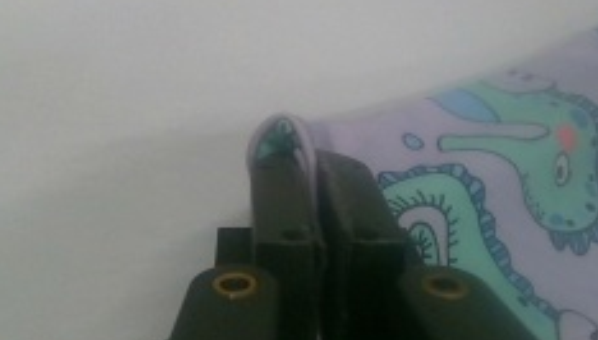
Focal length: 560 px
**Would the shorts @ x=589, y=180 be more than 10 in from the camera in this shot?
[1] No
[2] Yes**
1

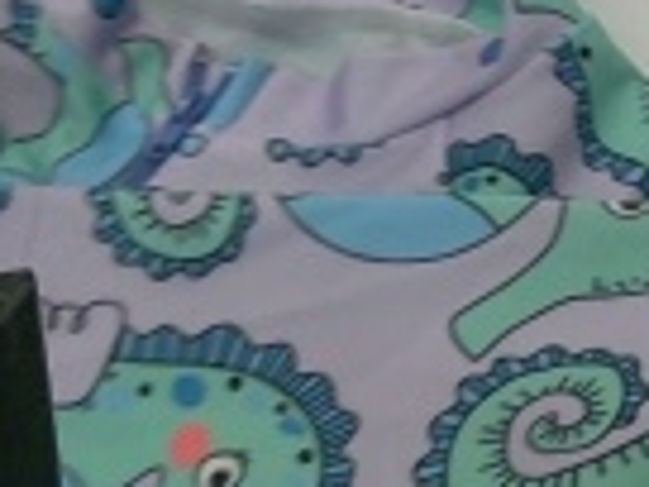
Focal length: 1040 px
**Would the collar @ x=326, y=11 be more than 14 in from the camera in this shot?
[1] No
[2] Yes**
1

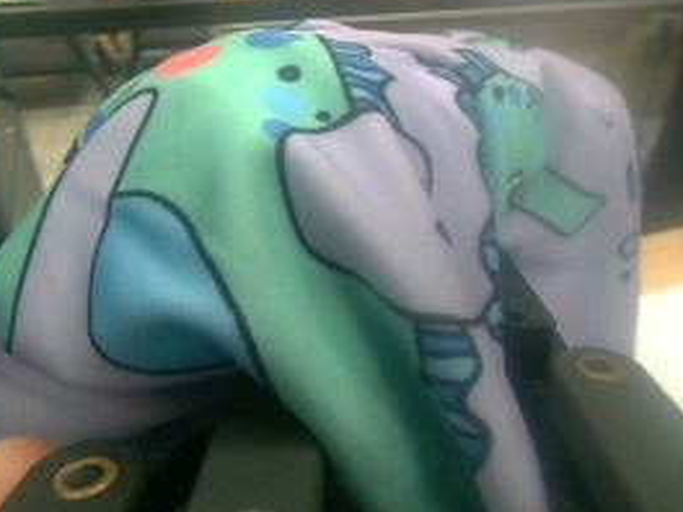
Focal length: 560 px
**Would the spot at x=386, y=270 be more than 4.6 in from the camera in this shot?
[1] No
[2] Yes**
1

